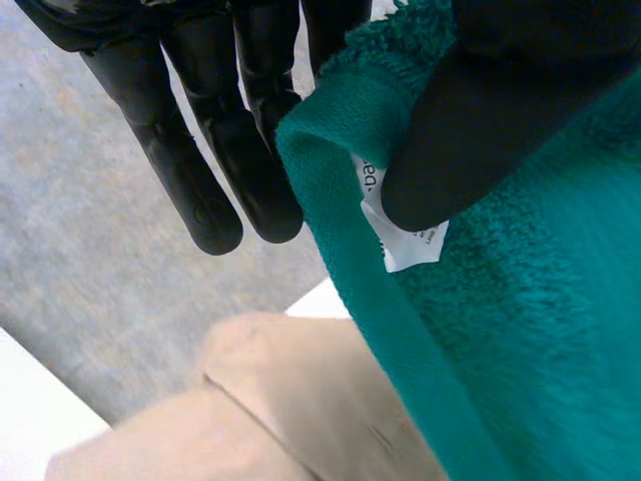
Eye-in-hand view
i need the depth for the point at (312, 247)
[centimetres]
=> Around 66.9 cm.
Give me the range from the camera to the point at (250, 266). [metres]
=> Around 0.642 m.
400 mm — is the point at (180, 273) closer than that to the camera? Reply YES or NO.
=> NO.
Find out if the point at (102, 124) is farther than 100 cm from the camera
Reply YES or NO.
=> NO.
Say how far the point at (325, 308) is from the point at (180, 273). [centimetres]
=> Around 23.1 cm.
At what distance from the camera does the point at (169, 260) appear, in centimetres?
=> Around 60.4 cm.
